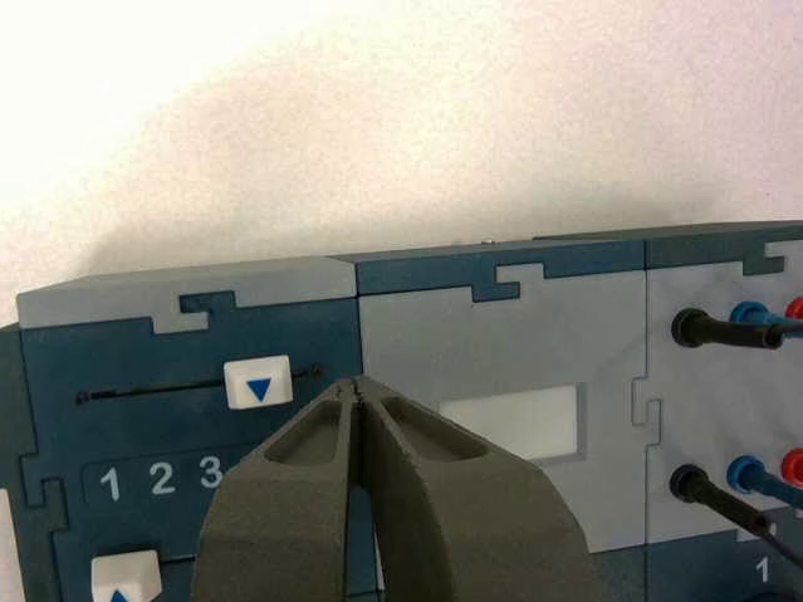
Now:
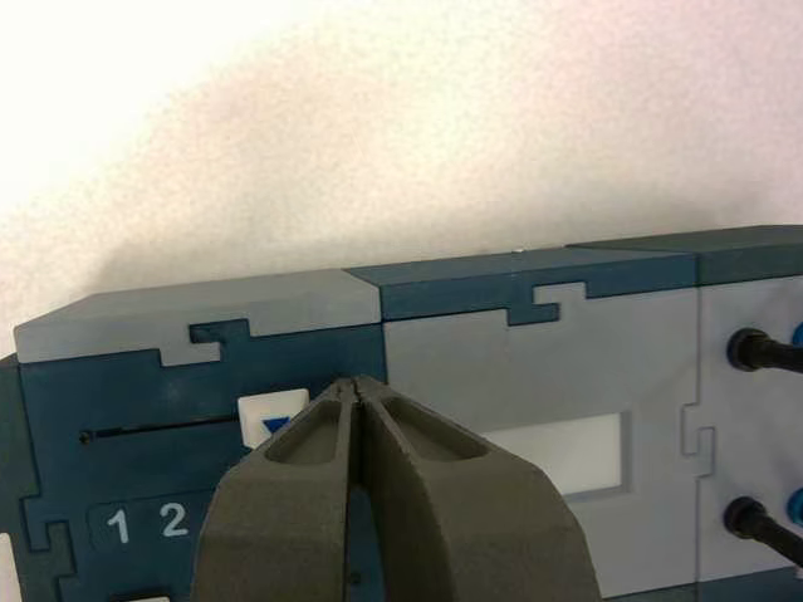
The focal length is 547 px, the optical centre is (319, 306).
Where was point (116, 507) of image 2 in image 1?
[108, 465]
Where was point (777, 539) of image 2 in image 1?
[718, 503]
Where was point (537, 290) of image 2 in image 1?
[499, 270]
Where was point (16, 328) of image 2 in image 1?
[18, 296]
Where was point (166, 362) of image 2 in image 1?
[157, 330]
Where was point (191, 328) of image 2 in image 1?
[181, 299]
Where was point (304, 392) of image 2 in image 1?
[285, 359]
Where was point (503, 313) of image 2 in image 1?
[468, 290]
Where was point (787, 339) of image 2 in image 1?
[725, 318]
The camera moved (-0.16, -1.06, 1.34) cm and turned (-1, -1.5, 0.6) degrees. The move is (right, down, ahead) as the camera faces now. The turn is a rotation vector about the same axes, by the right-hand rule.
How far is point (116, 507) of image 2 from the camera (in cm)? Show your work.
In image 1: (108, 465)
Lens distortion: small
With the camera's turn undone = (108, 465) rotated by (1, 1.5, -0.6) degrees = (127, 455)
Shift in y = 455 − 507 = -52 px
Pixels from centre = 455 − 306 = 149 px
Depth = (focal length × move down − pixels from centre × move ahead) ÷ shift = (547 × (-1.06) − 149 × 1.34) ÷ (-52) = (-579.82 − 199.66) ÷ (-52) = -779.48 ÷ (-52) = 15.0 cm
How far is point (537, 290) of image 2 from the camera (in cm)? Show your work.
In image 1: (499, 270)
Lens distortion: small
With the camera's turn undone = (499, 270) rotated by (1, 1.5, -0.6) degrees = (515, 258)
Shift in y = 258 − 290 = -32 px
Pixels from centre = 258 − 306 = -48 px
Depth = (focal length × move down − pixels from centre × move ahead) ÷ shift = (547 × (-1.06) − (-48) × 1.34) ÷ (-32) = (-579.82 − (-64.32)) ÷ (-32) = -515.5 ÷ (-32) = 16.1 cm
